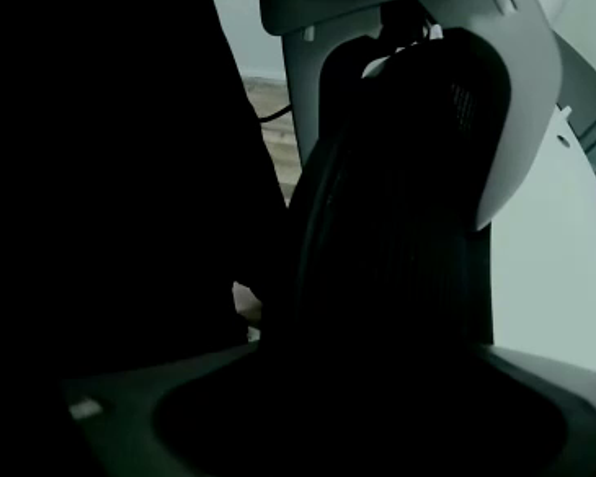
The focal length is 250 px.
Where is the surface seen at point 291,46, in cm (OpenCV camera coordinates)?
(-0.8, -8.7, 9.8)

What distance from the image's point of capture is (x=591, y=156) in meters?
0.945

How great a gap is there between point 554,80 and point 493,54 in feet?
0.081

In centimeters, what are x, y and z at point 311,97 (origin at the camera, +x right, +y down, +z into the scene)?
(0.3, -6.7, 10.9)

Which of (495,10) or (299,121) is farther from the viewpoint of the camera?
(299,121)

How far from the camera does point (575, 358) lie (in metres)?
0.274

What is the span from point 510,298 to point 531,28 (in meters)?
0.503

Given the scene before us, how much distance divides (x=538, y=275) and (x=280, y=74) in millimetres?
2117

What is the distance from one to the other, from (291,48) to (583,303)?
0.724 metres

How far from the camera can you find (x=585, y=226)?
378 millimetres

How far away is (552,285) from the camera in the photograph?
1.132 ft

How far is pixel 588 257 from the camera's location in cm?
34.5

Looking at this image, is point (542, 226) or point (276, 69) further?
point (276, 69)

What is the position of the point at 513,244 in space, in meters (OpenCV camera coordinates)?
(0.461, 0.021, 0.398)

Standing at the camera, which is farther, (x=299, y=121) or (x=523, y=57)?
(x=299, y=121)

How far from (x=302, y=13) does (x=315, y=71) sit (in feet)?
0.084

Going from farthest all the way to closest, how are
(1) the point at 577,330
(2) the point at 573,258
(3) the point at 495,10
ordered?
(2) the point at 573,258 → (1) the point at 577,330 → (3) the point at 495,10

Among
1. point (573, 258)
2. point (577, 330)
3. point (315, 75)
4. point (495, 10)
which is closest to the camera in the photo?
point (495, 10)

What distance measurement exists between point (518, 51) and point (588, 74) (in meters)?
1.245

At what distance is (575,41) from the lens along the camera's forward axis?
506 millimetres

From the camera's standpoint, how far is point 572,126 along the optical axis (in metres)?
0.528

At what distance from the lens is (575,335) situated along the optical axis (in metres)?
0.291

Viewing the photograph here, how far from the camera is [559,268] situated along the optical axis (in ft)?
1.163
